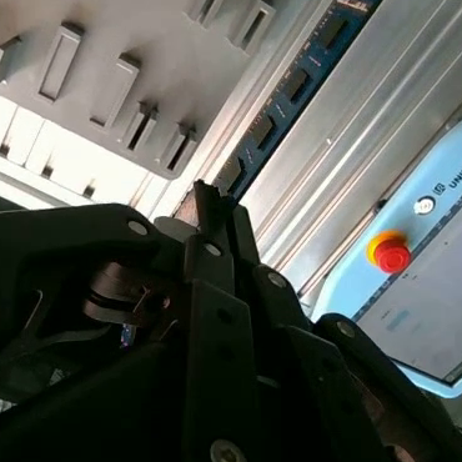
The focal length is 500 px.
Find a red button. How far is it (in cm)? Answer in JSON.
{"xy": [393, 257], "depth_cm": 42.6}
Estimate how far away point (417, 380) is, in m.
0.536
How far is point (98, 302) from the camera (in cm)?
11.3
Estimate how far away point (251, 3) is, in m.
0.344
